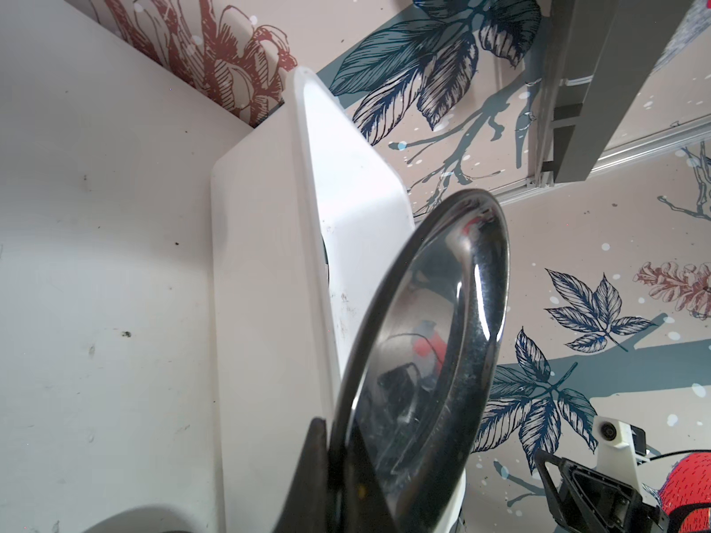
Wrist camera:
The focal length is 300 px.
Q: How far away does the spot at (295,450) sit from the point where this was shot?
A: 7.8 inches
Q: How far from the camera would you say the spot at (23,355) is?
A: 6.4 inches
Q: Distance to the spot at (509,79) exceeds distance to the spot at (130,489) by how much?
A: 11.4 inches
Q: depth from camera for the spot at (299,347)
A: 7.9 inches
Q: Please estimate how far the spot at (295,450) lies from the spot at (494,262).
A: 6.5 inches
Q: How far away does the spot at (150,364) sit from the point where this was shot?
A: 8.9 inches
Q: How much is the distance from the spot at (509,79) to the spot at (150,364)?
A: 23.3 inches
